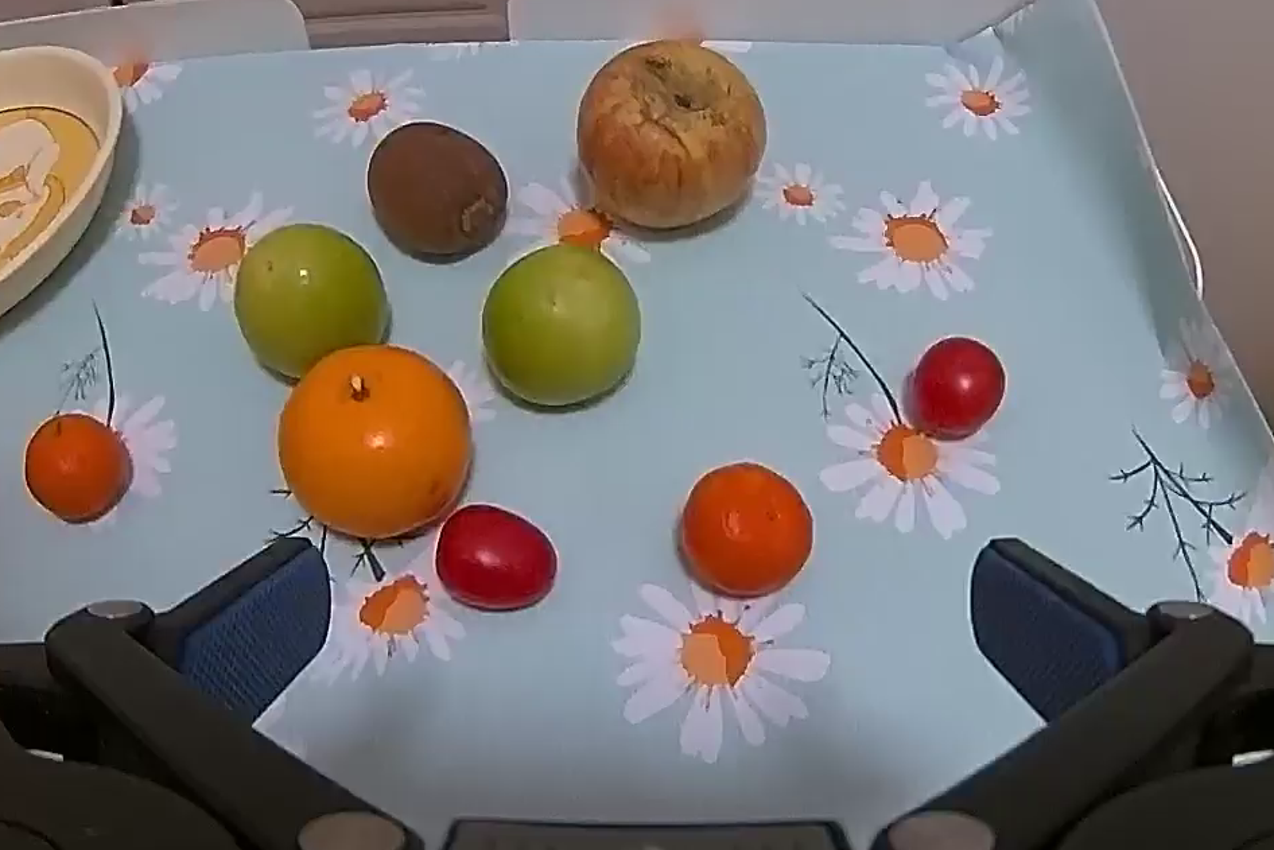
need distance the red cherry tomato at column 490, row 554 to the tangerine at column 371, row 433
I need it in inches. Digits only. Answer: 2.0
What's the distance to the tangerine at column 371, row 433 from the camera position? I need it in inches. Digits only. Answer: 11.2
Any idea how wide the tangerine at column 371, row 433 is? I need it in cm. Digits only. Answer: 5.9
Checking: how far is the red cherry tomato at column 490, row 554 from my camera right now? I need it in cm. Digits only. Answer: 28.4
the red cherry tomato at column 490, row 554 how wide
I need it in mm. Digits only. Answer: 36
